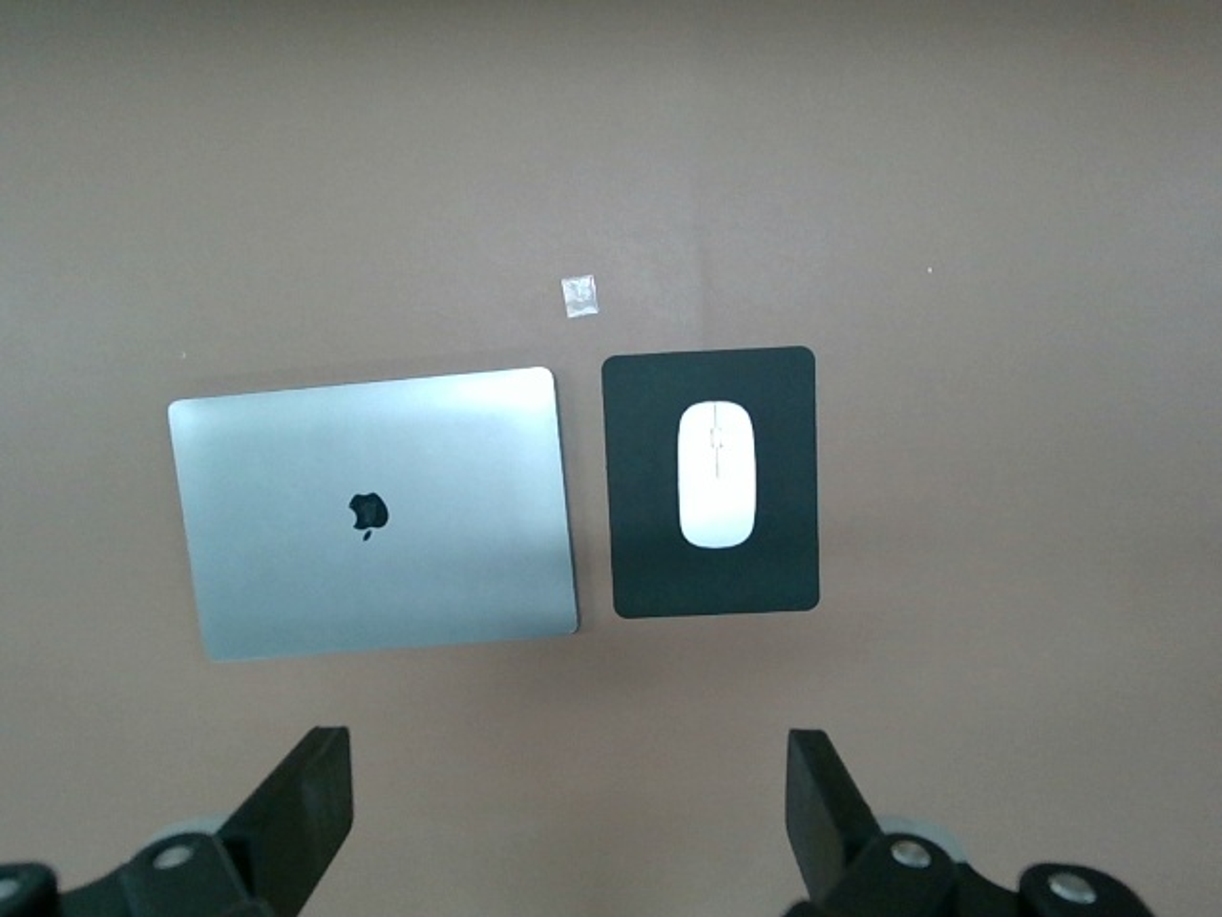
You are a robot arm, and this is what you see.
**Does a 30 mm opening suffice to grasp the mouse across its width? Return a boolean.**
false

**Guess how far the small pale scrap is from the lens. Answer in millimetres.**
562

**larger object among the mouse and the laptop?**
laptop

**Please work out how wide the laptop is. Answer in millimetres.**
207

**What distance is the laptop from the camera at? Answer in millimetres.**
575

